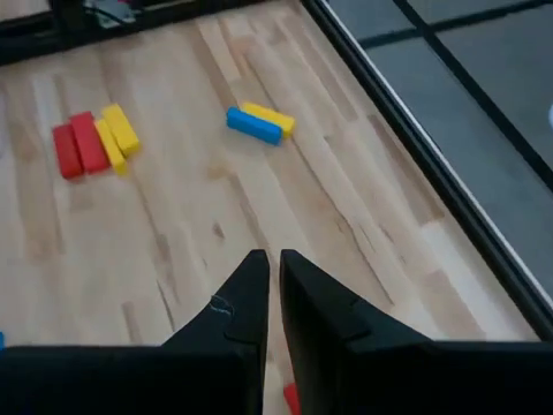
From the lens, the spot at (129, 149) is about 464 mm away.
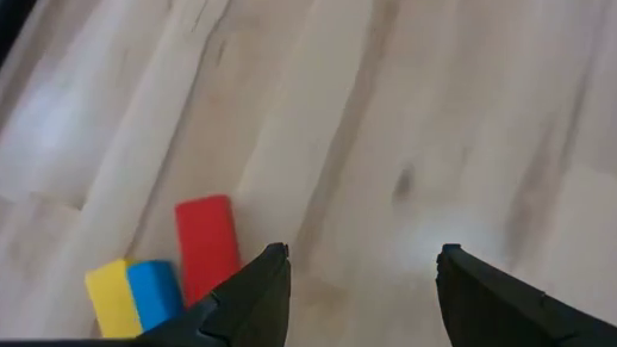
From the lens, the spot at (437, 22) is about 242 mm away.
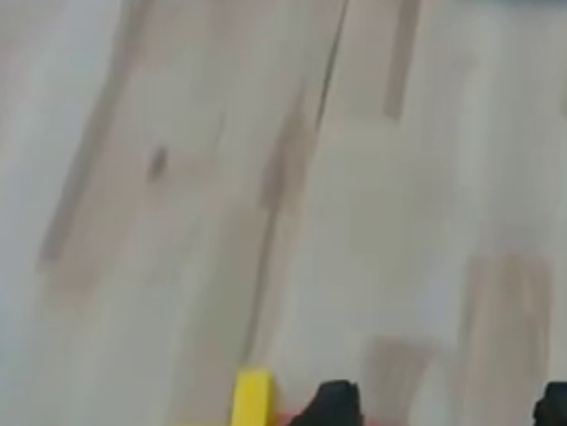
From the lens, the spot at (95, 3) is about 480 mm away.
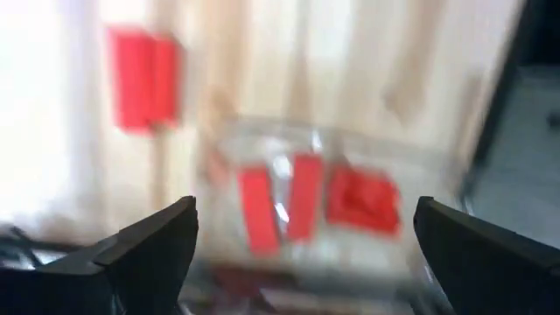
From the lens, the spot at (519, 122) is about 270 mm away.
